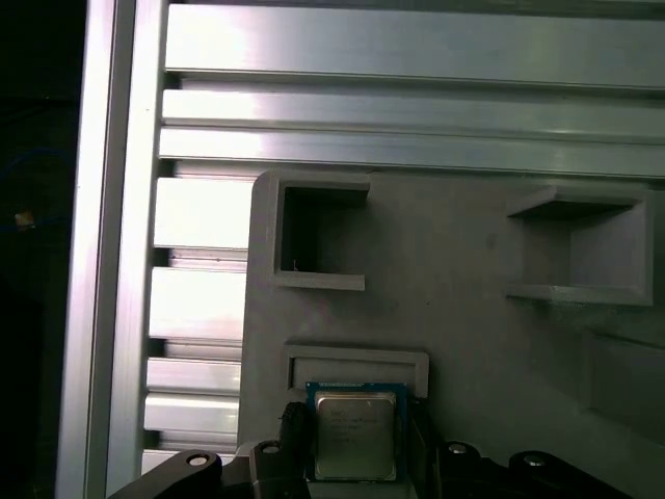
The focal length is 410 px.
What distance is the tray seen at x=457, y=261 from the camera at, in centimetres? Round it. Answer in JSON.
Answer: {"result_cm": 17}
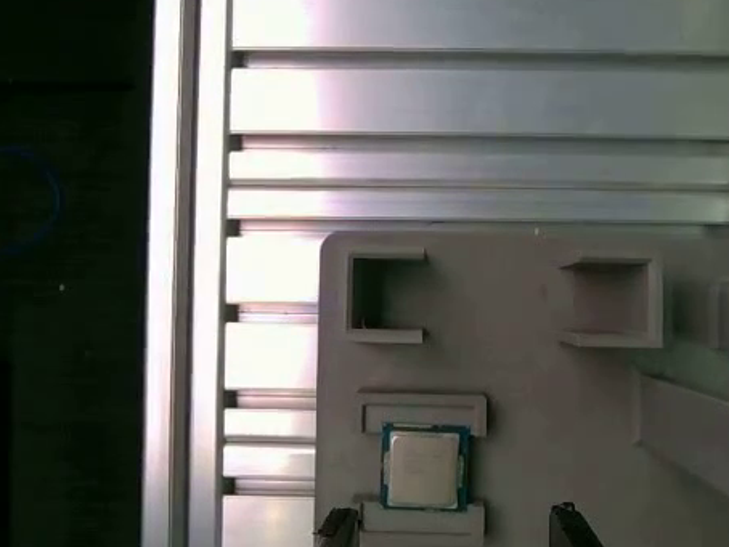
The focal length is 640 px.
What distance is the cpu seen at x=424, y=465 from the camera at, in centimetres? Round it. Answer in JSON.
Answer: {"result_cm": 27}
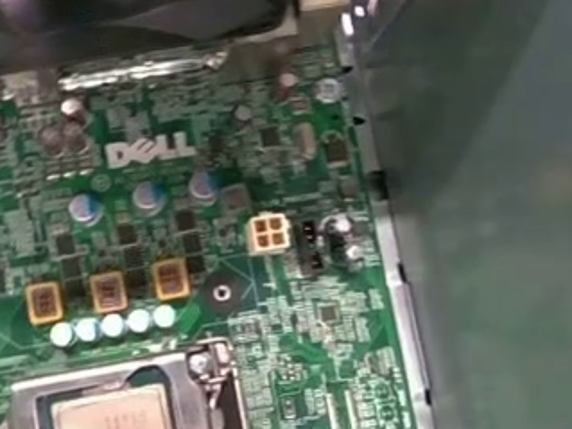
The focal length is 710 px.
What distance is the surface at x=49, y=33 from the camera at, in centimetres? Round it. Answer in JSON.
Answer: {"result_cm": 16}
